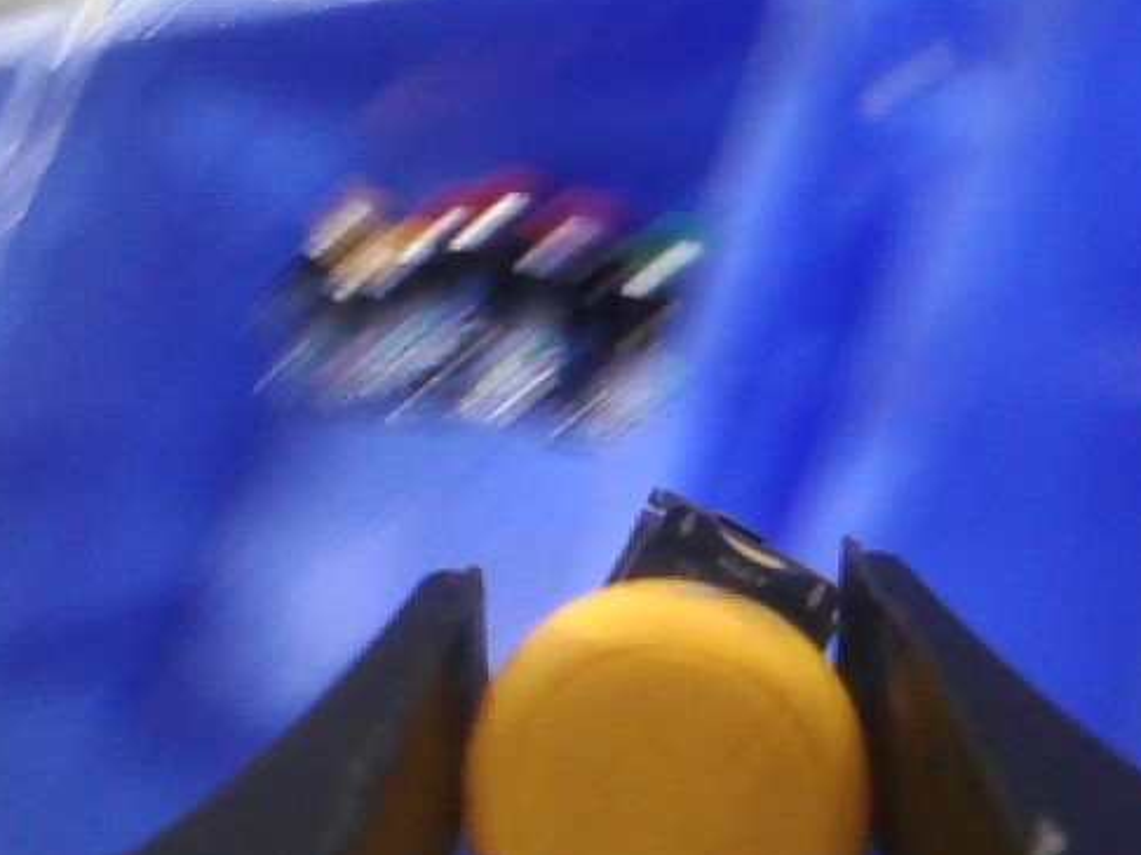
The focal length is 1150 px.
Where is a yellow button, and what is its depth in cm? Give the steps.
Position in the image: (667, 750)
Opposite edges: (468, 751), (865, 751)
Apparent span = 865 - 468 = 397 px
True span ≈ 3.5 cm
Distance = focal length * true span / apparent span = 1150 * 3.5 / 397 = 10.1 cm
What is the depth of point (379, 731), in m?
0.083
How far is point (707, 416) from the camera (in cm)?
24.4
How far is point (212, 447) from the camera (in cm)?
61.0
